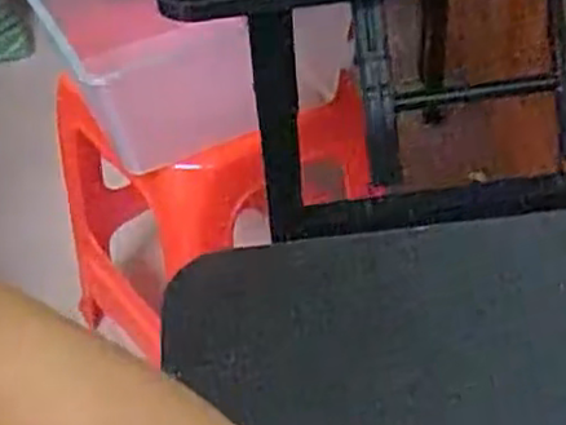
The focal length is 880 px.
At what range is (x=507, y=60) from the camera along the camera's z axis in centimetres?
69.5

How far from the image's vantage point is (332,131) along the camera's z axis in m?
0.926

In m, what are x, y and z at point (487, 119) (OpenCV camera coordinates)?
(0.173, -0.079, 0.748)

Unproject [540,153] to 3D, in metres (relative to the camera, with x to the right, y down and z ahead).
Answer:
(0.222, -0.052, 0.767)

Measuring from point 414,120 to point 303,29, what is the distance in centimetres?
16.2

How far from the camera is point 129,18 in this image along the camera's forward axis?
3.611 feet

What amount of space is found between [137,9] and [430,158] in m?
0.480

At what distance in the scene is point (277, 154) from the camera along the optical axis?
73.0 centimetres

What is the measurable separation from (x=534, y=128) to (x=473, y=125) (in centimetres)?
5.0

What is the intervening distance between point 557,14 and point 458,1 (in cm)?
8.1

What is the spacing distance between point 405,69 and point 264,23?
0.147 meters

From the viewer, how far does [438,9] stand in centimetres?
63.9

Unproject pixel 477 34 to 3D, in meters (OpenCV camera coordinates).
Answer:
(0.147, -0.136, 0.666)

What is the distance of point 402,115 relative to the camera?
29.47 inches

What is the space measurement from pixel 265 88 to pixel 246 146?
0.197 meters

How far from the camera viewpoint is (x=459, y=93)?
2.389 feet

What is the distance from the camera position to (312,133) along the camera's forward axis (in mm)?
927

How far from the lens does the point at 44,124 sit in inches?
64.12
